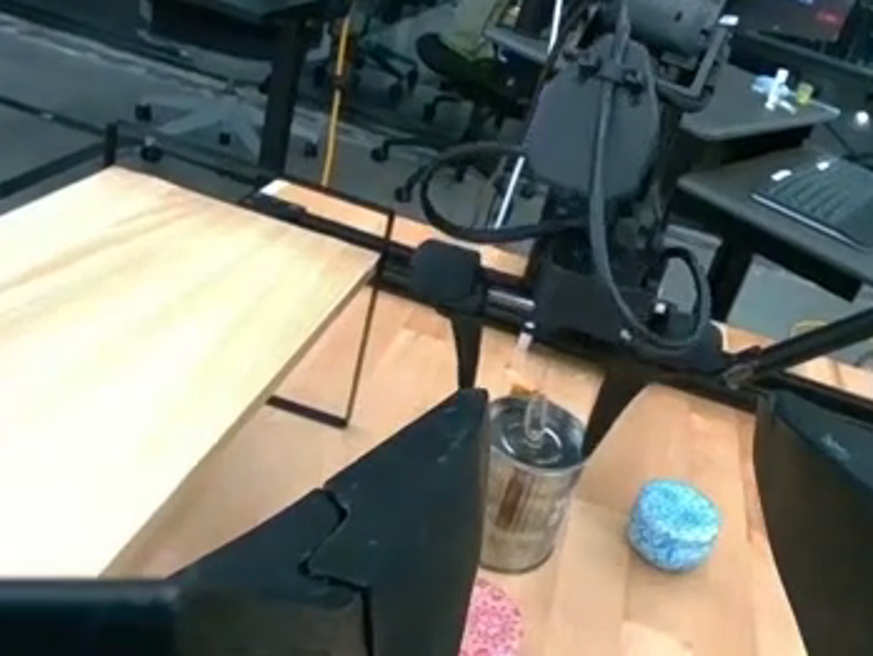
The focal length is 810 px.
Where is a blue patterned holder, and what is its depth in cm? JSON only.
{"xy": [674, 527], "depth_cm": 56.0}
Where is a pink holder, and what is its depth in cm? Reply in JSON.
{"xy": [491, 642], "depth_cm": 43.4}
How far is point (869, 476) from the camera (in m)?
0.078
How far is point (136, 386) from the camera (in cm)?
37.1
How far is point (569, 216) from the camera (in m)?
0.438
